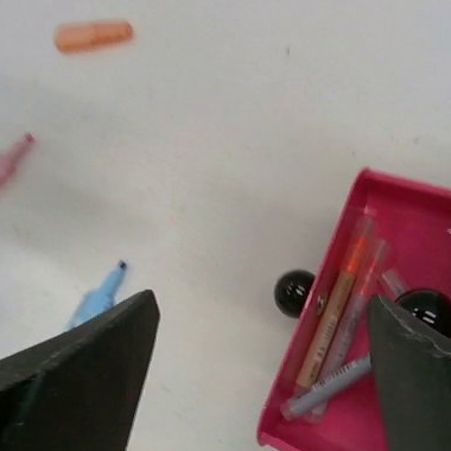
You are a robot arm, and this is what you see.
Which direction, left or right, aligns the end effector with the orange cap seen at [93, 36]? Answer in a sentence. In this image, the orange cap seen at [93, 36] sits on the gripper's left.
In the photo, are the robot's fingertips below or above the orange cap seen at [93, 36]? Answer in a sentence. In the photo, the robot's fingertips are below the orange cap seen at [93, 36].
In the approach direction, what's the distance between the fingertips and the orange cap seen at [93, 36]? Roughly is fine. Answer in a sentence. The approach depth from the fingertips to the orange cap seen at [93, 36] is about 39 centimetres.
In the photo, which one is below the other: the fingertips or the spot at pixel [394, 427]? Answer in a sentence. In the photo, the spot at pixel [394, 427] is below the fingertips.
